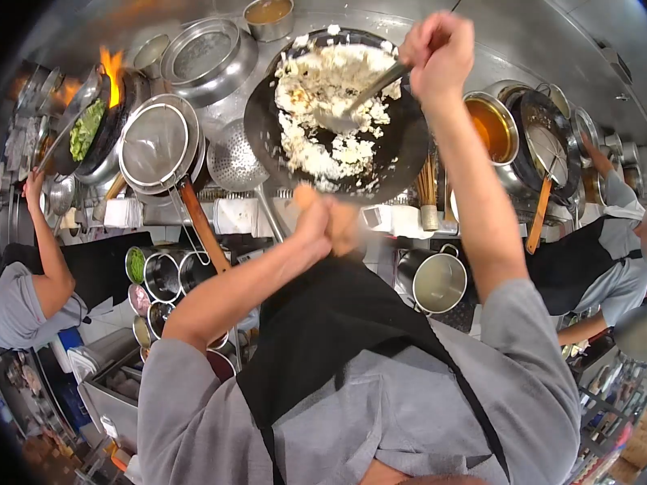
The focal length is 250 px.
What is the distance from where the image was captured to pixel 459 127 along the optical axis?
230 millimetres

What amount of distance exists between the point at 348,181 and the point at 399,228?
262 millimetres

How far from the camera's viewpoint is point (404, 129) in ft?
1.988

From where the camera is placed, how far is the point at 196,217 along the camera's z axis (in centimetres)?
57.4

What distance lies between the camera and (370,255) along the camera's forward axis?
1518 millimetres

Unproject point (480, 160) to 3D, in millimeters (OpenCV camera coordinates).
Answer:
(183, -99, 240)

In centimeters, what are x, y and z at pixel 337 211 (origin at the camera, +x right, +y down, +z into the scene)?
(2.4, -5.3, 43.2)

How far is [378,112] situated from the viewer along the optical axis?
2.032 feet

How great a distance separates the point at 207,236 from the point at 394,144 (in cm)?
53.3

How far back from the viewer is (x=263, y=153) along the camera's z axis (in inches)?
20.33

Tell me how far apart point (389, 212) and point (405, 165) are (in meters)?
0.209

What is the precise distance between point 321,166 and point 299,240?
29.2cm

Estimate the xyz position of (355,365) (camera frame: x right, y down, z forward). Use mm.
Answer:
(31, 125, 230)

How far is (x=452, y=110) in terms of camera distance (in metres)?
0.221

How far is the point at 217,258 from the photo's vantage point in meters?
0.544

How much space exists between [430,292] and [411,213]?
50.8cm

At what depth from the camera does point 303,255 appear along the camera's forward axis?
1.231 ft

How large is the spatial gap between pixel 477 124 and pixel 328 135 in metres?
0.492
